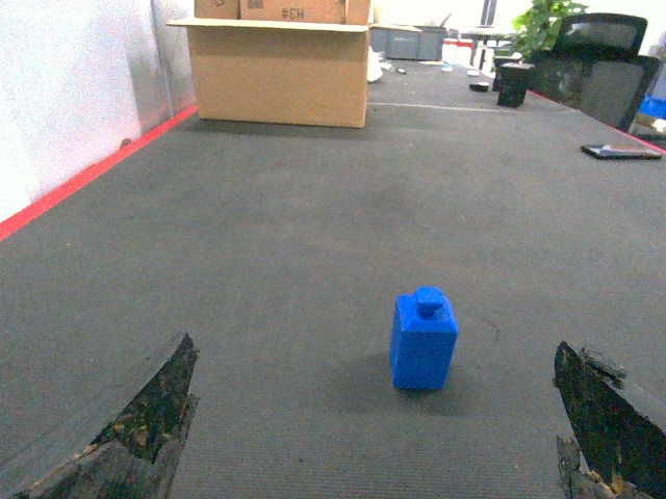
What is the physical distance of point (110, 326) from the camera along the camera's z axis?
0.423 m

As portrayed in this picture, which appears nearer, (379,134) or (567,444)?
(567,444)

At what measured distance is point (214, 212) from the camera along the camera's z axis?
66.3 cm

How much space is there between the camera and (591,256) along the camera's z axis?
58.5cm

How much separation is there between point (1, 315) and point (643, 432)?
0.545 meters

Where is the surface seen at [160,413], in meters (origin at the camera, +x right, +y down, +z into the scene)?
(-0.036, 0.030, 0.082)

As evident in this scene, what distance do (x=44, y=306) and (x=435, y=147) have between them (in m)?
0.851

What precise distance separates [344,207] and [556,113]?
111.4cm

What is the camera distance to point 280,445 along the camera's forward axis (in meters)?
0.317

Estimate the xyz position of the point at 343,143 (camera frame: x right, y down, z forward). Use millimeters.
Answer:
(2, -281, 1010)

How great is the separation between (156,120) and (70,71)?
13.48 inches

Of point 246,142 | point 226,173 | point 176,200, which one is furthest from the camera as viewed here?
point 246,142

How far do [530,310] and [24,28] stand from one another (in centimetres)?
84.3

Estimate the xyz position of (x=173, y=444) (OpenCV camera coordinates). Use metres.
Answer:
(-0.034, 0.037, 0.084)

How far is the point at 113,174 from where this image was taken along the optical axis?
79.4cm

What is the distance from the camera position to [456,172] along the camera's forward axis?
2.857 ft

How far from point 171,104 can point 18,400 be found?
104.0cm

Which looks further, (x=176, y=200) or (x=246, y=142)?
(x=246, y=142)

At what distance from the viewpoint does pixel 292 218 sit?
0.653 metres

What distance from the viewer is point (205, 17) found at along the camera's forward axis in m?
1.060

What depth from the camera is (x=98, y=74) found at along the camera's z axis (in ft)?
2.765

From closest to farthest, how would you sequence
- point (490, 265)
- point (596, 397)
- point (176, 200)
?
point (596, 397)
point (490, 265)
point (176, 200)

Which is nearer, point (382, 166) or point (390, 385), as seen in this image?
point (390, 385)
